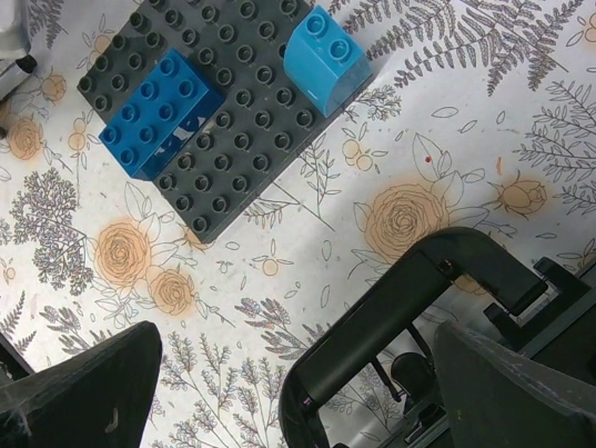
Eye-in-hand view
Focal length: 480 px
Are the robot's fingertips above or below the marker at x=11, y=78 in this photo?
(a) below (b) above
(a)
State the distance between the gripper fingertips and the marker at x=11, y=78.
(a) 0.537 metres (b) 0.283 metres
(b)
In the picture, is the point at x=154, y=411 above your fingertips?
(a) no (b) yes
(a)
